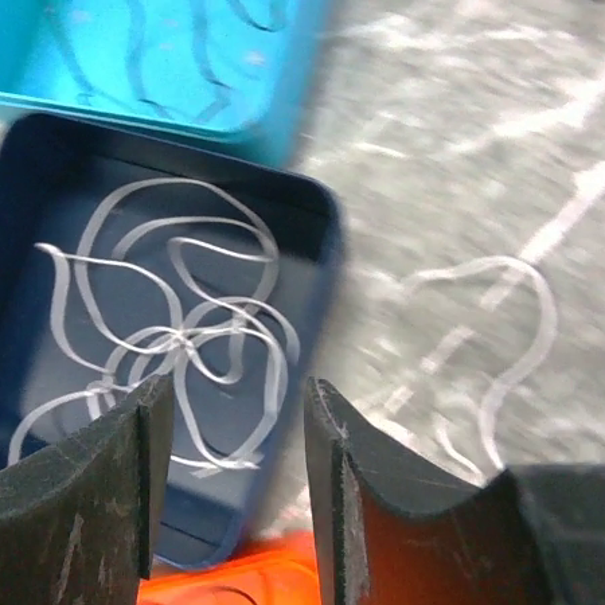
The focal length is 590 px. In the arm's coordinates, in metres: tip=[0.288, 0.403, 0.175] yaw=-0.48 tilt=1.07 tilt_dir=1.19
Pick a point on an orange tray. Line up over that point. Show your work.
Orange tray: pixel (248, 604)
Spot straight below the gripper: (307, 415)
Gap right in the picture ≈ -0.031 m
Gap up in the picture ≈ -0.094 m
Picture right, in the arm's axes = (cos(yaw), sin(yaw)) = (cos(-0.48), sin(-0.48)) = (0.887, -0.462)
Picture up, in the arm's axes = (-sin(yaw), cos(yaw)) = (0.462, 0.887)
Move = gap right × picture right + gap up × picture up = -0.031 × (0.887, -0.462) + (-0.094) × (0.462, 0.887) = (-0.071, -0.069) m
New position = tip + move = (0.288, 0.403) + (-0.071, -0.069) = (0.217, 0.334) m
Length of the move = √((-0.071)² + (-0.069)²) = 0.099 m
Lined up before the move (within 0.02 m)? 0.099 ≥ 0.02, so no
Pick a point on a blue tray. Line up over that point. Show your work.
Blue tray: pixel (188, 70)
Spot straight below the gripper: (307, 415)
Gap right in the picture ≈ -0.068 m
Gap up in the picture ≈ 0.202 m
Picture right, in the arm's axes = (cos(yaw), sin(yaw)) = (cos(-0.48), sin(-0.48)) = (0.887, -0.462)
Picture up, in the arm's axes = (-sin(yaw), cos(yaw)) = (0.462, 0.887)
Move = gap right × picture right + gap up × picture up = -0.068 × (0.887, -0.462) + 0.202 × (0.462, 0.887) = (0.033, 0.211) m
New position = tip + move = (0.288, 0.403) + (0.033, 0.211) = (0.321, 0.614) m
Length of the move = √(0.033² + 0.211²) = 0.214 m
Lined up before the move (within 0.02 m)? 0.214 ≥ 0.02, so no
